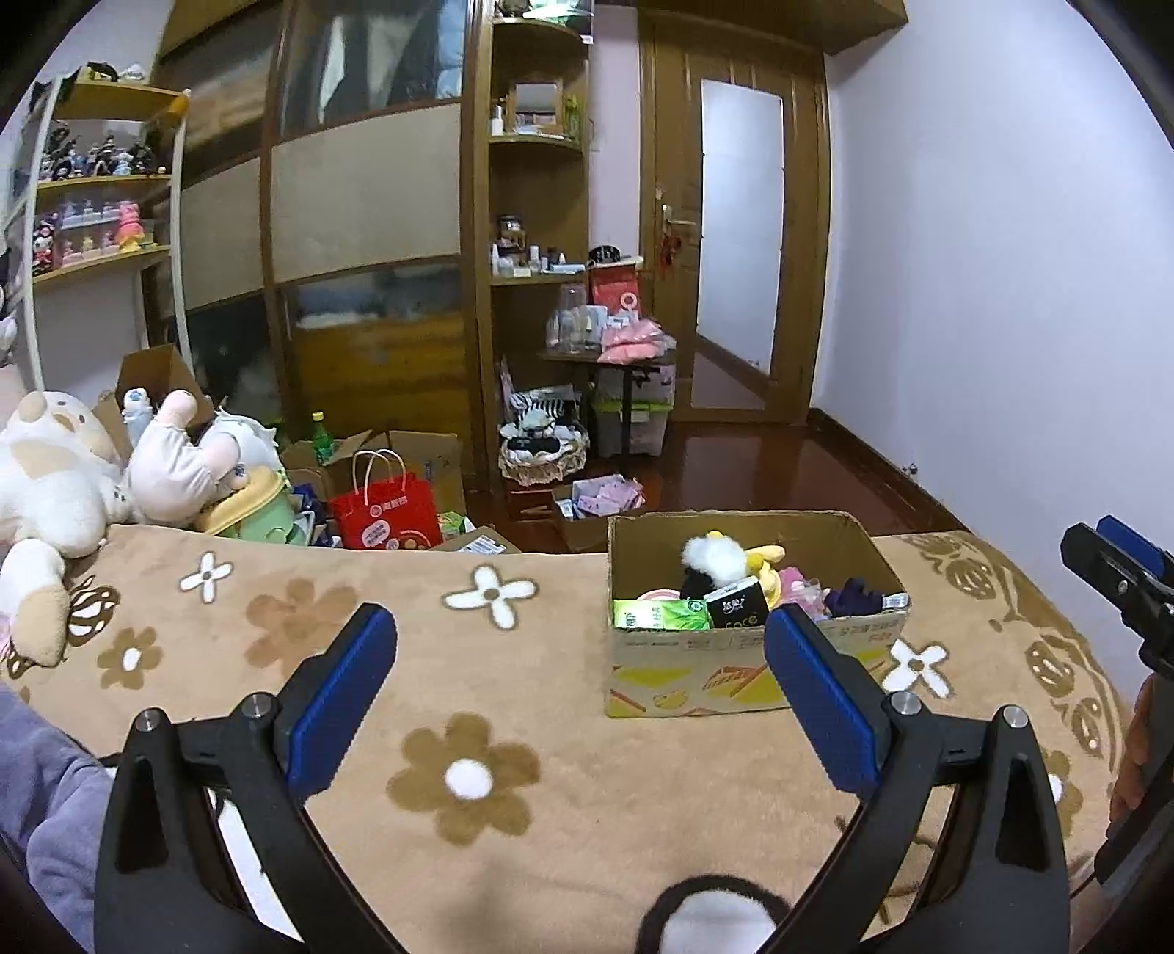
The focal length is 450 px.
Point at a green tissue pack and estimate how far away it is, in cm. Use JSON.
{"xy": [661, 615], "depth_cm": 32.3}
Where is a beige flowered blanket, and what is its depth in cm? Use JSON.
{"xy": [470, 705], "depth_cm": 33.9}
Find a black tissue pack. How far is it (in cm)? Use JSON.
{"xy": [736, 611], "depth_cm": 32.9}
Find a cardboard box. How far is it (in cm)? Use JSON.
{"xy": [749, 672], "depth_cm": 29.8}
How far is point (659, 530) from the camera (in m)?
0.409
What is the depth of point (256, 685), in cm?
32.2
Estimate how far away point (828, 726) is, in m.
0.070
